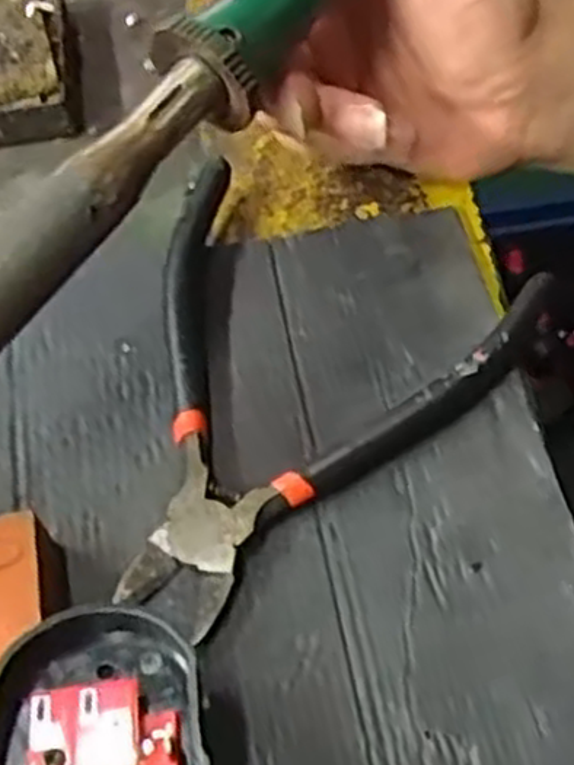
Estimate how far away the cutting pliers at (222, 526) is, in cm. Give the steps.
Edge pixels: (114, 599), (549, 278)
Real size across the line of sight ≈ 15.6 cm
Size in the image = √((549 - 114)² + (599 - 278)²) = 541 px
Focal length ≈ 1000 px
Depth = focal length × real size / size in the image = 1000 × 15.6 / 541 = 28.8 cm
